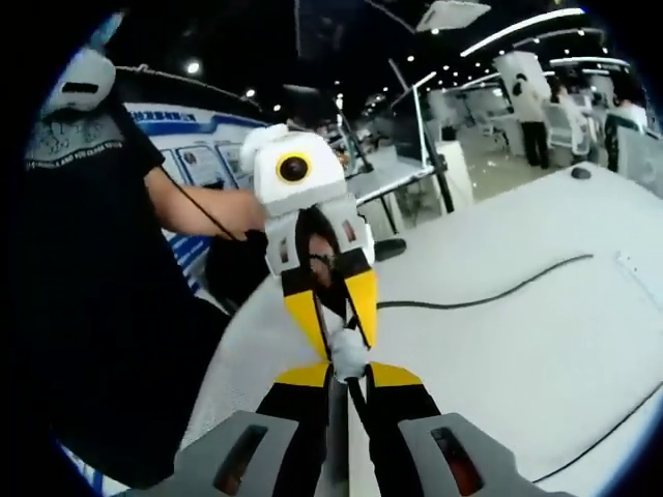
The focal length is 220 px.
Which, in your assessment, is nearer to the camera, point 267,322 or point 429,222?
point 267,322

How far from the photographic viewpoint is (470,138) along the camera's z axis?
401.7 centimetres

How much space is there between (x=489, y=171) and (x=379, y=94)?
9.887 feet

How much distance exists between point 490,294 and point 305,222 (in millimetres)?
323

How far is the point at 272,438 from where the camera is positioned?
0.140 ft

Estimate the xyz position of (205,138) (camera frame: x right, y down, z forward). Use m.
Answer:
(-1.530, -1.356, 1.857)

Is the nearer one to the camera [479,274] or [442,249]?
[479,274]

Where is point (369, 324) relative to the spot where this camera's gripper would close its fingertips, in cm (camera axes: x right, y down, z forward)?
(1.4, -1.9, 1.2)

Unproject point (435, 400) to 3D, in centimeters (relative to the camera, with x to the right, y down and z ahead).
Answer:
(12.0, 18.0, 21.7)

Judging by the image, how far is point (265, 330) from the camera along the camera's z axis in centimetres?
31.1

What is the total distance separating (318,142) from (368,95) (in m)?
5.144

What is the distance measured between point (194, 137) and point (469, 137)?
5387 mm

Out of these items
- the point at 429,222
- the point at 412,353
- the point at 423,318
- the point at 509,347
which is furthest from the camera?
the point at 429,222

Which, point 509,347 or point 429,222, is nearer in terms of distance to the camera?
point 509,347

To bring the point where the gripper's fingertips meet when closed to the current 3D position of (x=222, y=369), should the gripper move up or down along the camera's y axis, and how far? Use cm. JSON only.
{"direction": "down", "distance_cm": 8.1}

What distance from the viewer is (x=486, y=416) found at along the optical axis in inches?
6.38

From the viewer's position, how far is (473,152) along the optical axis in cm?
351.4

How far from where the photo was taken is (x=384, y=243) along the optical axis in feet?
1.825

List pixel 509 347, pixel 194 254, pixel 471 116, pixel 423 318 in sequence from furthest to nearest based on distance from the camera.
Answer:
pixel 471 116 > pixel 194 254 > pixel 423 318 > pixel 509 347

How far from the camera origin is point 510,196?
0.518 metres

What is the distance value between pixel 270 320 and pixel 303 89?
1.606 metres

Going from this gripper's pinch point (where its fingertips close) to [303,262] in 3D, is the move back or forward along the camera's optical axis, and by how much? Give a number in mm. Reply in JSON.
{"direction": "forward", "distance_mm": 40}

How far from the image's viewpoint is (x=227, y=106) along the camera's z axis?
7.713 feet

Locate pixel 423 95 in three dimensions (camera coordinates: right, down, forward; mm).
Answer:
(1857, -3685, 3714)

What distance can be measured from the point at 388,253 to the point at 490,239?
0.253 metres

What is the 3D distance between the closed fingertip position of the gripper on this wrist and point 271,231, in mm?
117

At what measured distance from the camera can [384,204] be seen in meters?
1.535
